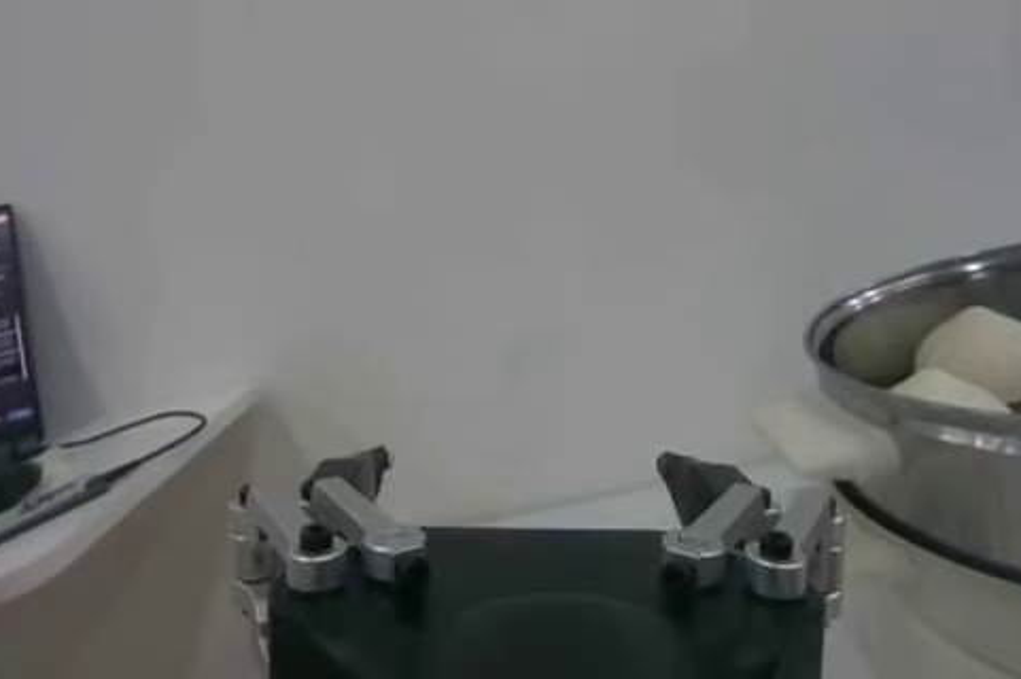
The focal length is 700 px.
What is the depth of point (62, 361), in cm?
77.5
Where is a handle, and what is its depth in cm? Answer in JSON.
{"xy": [833, 446], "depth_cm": 33.8}
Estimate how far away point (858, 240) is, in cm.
67.0
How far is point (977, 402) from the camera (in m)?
0.384
